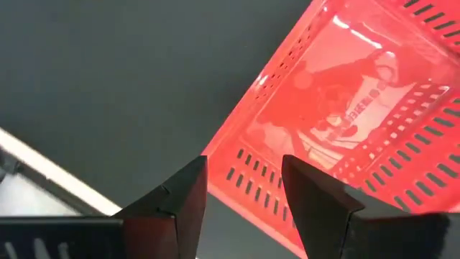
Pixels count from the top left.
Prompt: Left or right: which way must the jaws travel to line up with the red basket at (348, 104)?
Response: right

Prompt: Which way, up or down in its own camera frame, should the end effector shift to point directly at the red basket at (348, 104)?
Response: up

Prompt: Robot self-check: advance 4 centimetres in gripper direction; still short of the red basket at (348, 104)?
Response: Yes

